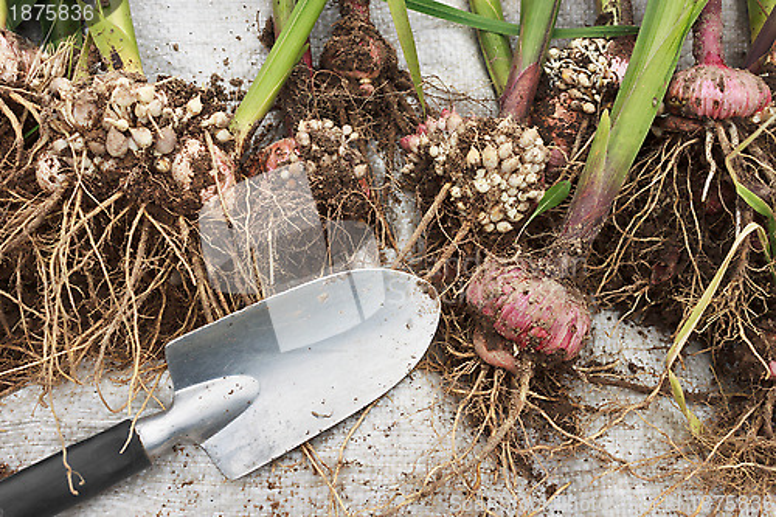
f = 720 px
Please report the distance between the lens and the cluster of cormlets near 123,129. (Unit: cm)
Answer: 36.0 cm
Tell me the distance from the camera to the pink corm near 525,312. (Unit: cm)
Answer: 37.2 cm
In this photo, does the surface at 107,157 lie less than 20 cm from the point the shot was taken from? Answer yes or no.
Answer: No
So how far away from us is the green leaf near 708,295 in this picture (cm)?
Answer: 35.0 cm
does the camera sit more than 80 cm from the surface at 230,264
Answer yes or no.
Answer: No
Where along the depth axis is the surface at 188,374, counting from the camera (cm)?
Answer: 38.1 cm
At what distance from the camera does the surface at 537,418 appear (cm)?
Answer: 40.5 cm
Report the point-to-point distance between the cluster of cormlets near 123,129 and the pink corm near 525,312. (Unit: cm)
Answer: 22.3 cm
